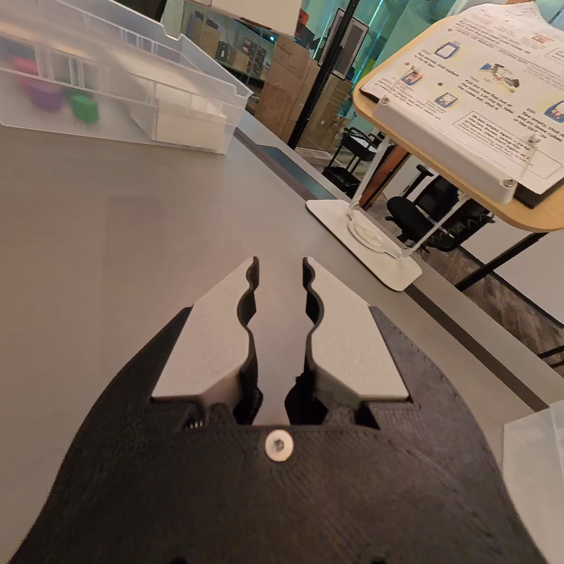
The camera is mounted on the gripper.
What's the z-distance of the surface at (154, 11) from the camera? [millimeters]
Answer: about 1037 millimeters
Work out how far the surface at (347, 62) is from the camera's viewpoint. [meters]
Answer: about 1.809 meters
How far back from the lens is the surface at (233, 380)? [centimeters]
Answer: about 6.7 centimeters
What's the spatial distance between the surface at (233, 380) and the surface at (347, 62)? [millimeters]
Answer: about 2492 millimeters
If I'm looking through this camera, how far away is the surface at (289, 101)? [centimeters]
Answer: about 290.0 centimeters
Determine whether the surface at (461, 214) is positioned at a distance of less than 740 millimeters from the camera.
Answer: no
